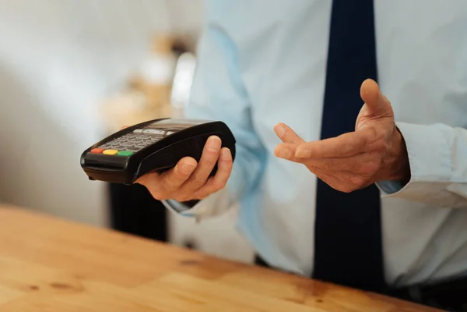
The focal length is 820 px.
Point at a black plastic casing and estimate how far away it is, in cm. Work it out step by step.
Pixel: (154, 151)
Edges: (84, 170), (230, 132)
Span in pixels = √((230 − 84)² + (170 − 132)²) = 151 px
Physical span ≈ 17.0 cm
Distance = focal length × physical span / span in pixels = 820 × 17.0 / 151 = 92.3 cm
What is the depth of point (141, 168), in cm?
89.8
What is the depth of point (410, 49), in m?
1.085
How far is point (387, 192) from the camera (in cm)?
97.7
